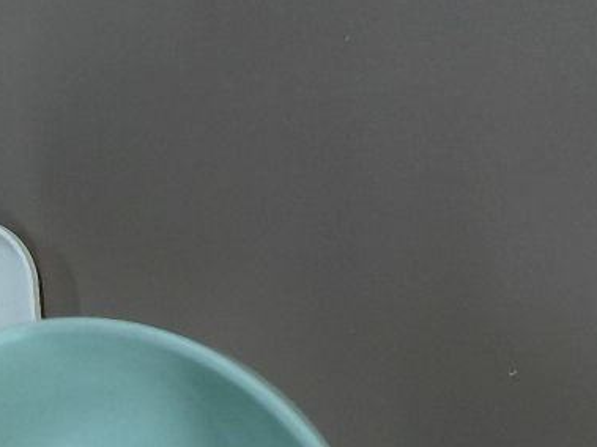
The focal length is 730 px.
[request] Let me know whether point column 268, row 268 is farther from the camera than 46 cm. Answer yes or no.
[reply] no
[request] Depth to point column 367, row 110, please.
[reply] 33.9 cm
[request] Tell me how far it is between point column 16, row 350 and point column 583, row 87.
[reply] 25.0 cm
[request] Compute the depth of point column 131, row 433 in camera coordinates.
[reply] 20.5 cm
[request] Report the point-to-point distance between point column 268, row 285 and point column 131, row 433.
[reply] 15.5 cm
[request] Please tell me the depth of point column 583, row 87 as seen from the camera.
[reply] 31.5 cm
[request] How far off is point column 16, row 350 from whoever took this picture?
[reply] 19.5 cm
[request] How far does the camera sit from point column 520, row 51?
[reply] 32.1 cm
